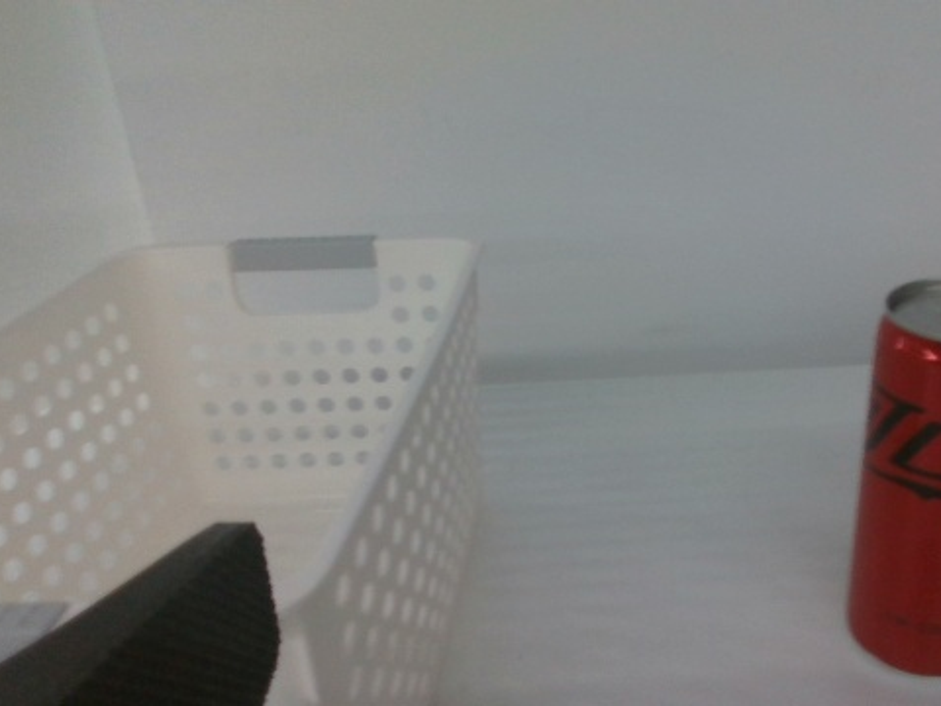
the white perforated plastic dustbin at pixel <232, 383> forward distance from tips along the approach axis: 31.6 centimetres
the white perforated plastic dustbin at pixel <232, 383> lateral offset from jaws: left by 18.0 centimetres
